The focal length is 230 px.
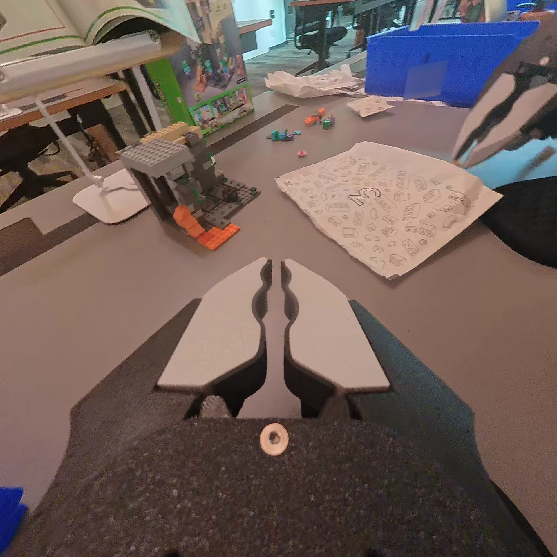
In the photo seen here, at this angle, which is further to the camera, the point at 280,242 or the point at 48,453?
the point at 280,242

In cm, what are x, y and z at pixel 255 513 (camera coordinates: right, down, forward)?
(-0.4, 4.0, 4.0)

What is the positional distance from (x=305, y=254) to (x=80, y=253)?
0.305 m

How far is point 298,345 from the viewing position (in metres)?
0.075

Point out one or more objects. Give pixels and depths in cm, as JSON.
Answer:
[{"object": "white printed paper bag", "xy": [385, 208], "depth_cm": 28.9}]

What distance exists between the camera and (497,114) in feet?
0.923

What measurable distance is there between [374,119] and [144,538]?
62.6 cm

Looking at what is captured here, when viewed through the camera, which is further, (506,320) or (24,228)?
(24,228)

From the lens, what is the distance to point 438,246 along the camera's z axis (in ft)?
0.791

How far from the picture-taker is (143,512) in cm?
3.9

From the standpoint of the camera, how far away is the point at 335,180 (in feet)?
1.133

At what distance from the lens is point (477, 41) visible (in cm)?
42.4

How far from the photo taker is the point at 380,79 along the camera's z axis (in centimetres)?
56.2

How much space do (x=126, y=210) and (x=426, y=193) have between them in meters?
0.426

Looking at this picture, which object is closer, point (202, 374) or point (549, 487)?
point (202, 374)

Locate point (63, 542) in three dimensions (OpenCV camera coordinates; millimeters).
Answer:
(-33, 41, 36)

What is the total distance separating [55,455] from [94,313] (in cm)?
12.8

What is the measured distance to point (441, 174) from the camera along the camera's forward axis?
27.5 centimetres
